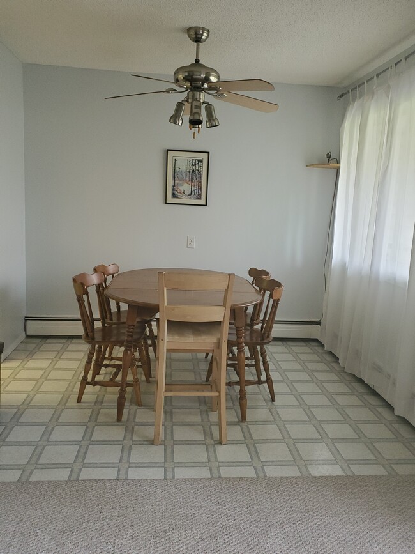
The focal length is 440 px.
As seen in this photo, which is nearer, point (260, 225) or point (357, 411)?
point (357, 411)

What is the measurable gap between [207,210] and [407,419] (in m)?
2.47

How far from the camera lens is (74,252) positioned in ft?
13.8

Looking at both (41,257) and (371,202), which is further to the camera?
(41,257)

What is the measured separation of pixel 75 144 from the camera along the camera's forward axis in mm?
4051

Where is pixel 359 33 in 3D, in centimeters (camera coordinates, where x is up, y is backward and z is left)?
(157, -286, -98)

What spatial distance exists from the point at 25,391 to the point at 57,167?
80.9 inches

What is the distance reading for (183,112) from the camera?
2871 mm

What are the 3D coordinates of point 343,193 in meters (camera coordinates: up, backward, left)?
(0.75, -4.01, -1.23)

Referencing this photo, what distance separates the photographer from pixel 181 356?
154 inches

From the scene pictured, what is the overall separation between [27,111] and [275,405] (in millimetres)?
3286

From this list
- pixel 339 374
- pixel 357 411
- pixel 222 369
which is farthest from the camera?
pixel 339 374

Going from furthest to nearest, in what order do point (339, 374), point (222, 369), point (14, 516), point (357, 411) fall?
point (339, 374), point (357, 411), point (222, 369), point (14, 516)

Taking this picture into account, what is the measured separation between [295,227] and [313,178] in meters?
0.50

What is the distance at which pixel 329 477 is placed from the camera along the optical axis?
2.27 meters

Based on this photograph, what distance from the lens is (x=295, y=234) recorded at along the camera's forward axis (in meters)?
4.38

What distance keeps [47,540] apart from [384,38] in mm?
3394

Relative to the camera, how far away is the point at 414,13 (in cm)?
253

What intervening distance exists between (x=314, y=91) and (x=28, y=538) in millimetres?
4097

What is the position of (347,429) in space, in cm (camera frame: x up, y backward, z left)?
(-96, -279, -88)

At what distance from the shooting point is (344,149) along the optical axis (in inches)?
158

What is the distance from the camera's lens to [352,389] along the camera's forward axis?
340 centimetres
